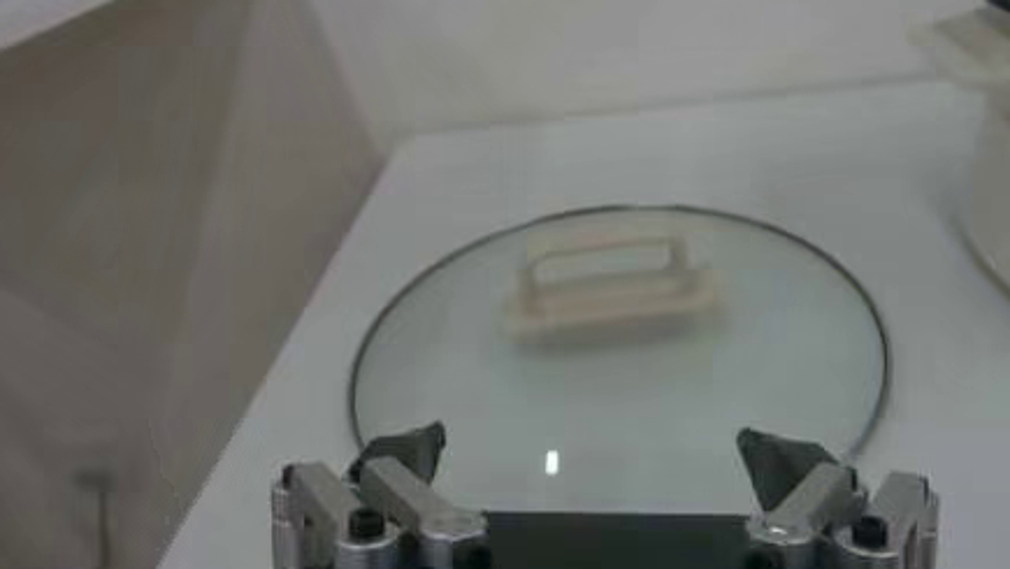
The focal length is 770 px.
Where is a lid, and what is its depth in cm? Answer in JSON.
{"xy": [623, 333], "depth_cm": 41.3}
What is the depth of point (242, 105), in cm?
69.4
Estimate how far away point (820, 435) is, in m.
0.337
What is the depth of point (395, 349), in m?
0.426
